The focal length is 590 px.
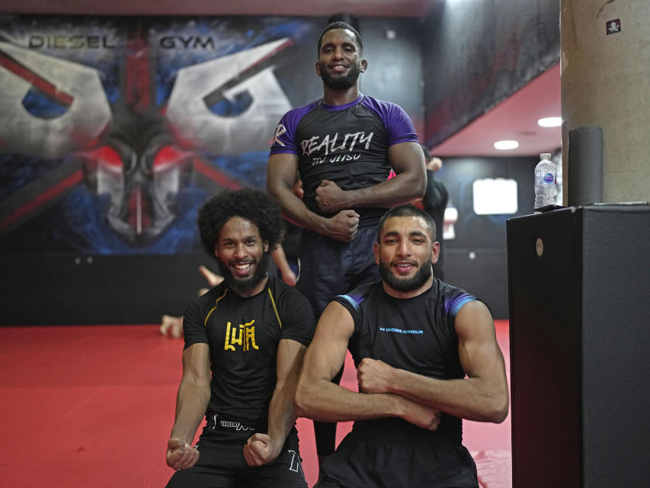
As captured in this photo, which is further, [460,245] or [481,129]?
[460,245]

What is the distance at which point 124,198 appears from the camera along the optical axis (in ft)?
26.0

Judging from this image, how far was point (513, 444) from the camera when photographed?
187 centimetres

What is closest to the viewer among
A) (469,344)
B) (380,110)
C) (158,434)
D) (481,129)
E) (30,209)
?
(469,344)

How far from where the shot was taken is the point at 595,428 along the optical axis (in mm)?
1443

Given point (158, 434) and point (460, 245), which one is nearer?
point (158, 434)

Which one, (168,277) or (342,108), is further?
(168,277)

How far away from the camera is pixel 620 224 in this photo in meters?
1.46

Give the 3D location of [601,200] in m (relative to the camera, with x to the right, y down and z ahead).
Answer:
(0.83, -0.13, 1.79)

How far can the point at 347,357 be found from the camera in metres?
5.82

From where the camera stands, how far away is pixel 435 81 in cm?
752

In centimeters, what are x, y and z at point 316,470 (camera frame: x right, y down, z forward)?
(-4, 99, 258)

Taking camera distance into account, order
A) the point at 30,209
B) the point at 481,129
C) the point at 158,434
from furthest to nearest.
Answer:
1. the point at 30,209
2. the point at 481,129
3. the point at 158,434

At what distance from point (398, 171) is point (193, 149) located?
6131mm

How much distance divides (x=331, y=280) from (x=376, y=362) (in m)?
0.62

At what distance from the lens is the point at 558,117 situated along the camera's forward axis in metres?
5.73

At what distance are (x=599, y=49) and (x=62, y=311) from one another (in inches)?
301

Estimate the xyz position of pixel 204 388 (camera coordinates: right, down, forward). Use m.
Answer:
(-0.41, 0.49, 2.00)

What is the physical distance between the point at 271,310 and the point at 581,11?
1397 mm

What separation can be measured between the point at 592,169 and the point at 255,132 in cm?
670

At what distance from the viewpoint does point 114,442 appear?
3030mm

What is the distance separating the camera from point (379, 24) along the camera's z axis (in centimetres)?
818

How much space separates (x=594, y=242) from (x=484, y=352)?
1.56 feet
